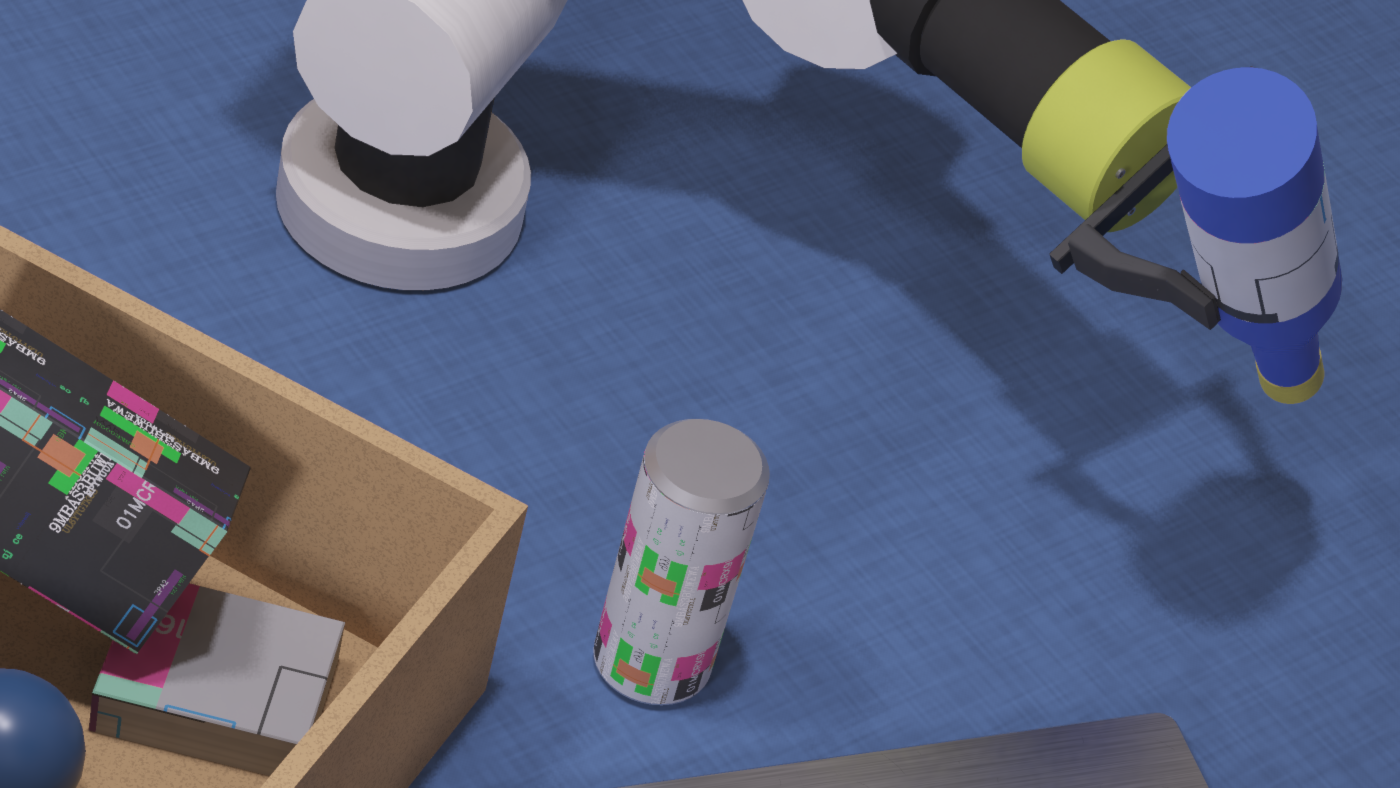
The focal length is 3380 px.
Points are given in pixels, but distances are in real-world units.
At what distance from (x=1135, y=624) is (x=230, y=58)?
54.3 cm

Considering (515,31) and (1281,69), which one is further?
(1281,69)

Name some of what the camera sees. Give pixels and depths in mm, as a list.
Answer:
- can [680,560]: 1407 mm

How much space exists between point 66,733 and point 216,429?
159mm

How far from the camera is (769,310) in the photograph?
1.669 meters

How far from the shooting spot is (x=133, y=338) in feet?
4.668

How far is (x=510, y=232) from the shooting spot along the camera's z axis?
164.0cm

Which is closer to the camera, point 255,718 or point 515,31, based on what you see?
point 255,718

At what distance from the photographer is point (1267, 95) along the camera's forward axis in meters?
1.369

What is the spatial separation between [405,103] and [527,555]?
0.215m

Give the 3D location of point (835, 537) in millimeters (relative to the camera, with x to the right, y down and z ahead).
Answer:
(63, 67, 1570)

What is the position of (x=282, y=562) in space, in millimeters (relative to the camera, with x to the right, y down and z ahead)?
(-181, 73, 1464)

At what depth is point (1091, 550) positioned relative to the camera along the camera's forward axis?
1596mm

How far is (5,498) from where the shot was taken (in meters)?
1.355

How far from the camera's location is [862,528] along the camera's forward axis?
1.577m

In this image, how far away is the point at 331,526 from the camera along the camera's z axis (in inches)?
56.46

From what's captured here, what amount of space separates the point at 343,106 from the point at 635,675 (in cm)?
30.9
